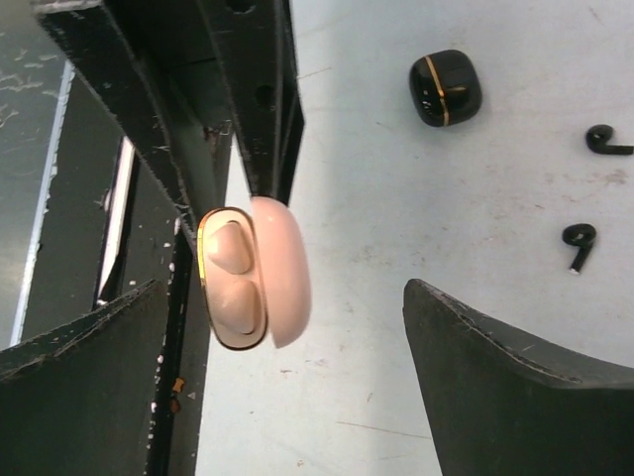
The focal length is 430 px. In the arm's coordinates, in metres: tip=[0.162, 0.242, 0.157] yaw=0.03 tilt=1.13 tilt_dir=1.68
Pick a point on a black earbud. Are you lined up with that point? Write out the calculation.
Black earbud: at (600, 133)
Where the gripper would land if lowered straight down: (282, 289)
Error right in the image ~ 0.186 m
Error up in the image ~ 0.112 m
Image right, in the arm's axes = (cos(yaw), sin(yaw)) = (cos(0.03), sin(0.03)) = (1.000, 0.030)
Image up, in the arm's axes = (-sin(yaw), cos(yaw)) = (-0.030, 1.000)
Move = error right * image right + error up * image up = 0.186 * (1.000, 0.030) + 0.112 * (-0.030, 1.000) = (0.183, 0.118) m
Target = tip + move = (0.162, 0.242) + (0.183, 0.118) = (0.345, 0.360) m
Length of the move = sqrt(0.183**2 + 0.118**2) = 0.218 m
Lined up (within 0.02 m)? 0.218 >= 0.02, so no
